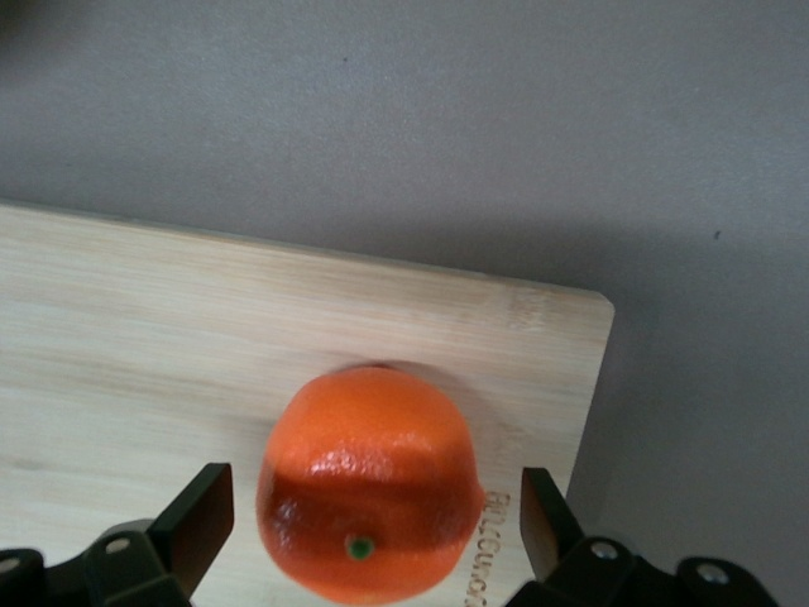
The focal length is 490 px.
[INFO] the orange offset left or right: Left by 0.1 centimetres.
